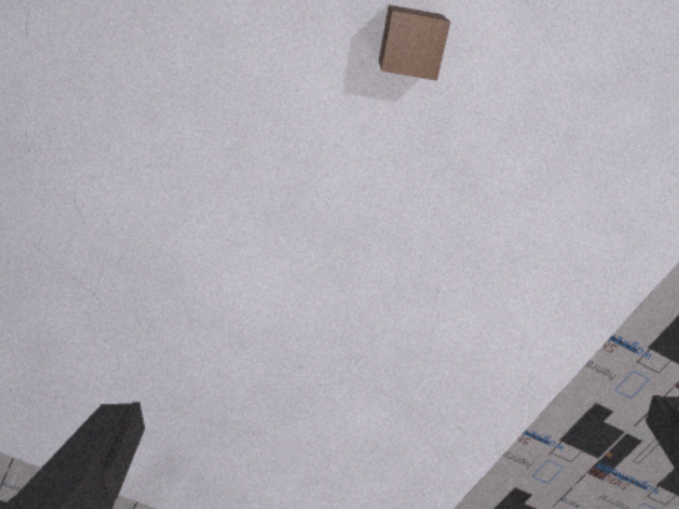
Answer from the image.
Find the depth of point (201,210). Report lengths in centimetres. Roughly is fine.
31
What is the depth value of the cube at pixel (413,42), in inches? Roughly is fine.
10
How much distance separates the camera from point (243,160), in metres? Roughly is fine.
0.30
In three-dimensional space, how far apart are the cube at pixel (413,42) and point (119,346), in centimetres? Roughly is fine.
22
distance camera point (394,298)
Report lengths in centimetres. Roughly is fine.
33
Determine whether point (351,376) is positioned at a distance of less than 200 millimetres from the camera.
No
